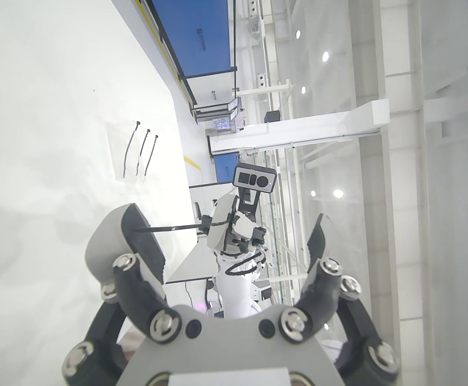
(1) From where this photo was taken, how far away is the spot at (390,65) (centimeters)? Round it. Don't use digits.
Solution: Two hundred ninety centimetres
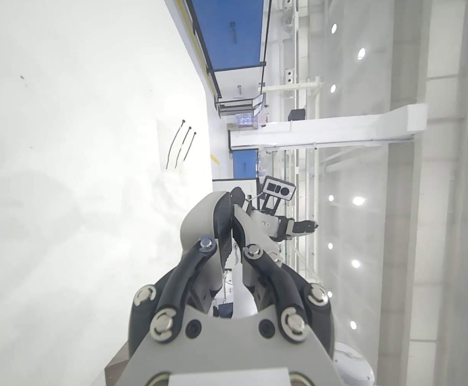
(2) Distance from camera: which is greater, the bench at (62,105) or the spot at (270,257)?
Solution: The bench at (62,105)
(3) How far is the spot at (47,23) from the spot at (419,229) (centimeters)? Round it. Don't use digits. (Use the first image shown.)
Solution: Four hundred sixty-nine centimetres
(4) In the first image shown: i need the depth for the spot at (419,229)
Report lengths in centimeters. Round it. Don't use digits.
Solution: Three hundred sixteen centimetres
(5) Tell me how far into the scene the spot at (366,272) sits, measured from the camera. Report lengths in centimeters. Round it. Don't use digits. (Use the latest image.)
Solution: Three hundred sixty-three centimetres
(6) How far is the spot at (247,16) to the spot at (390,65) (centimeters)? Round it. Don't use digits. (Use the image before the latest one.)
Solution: Three hundred seven centimetres
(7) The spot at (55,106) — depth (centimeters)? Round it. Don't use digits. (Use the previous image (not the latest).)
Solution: Nineteen centimetres
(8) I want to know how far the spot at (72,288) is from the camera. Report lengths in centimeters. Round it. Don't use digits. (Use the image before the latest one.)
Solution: Eighteen centimetres
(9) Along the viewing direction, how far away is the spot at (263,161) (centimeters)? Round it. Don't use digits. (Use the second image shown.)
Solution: Four hundred thirty-six centimetres
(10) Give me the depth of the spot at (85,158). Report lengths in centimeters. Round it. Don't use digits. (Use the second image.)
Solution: Seventeen centimetres
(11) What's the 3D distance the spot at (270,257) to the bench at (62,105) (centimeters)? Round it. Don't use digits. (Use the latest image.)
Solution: Twenty-one centimetres
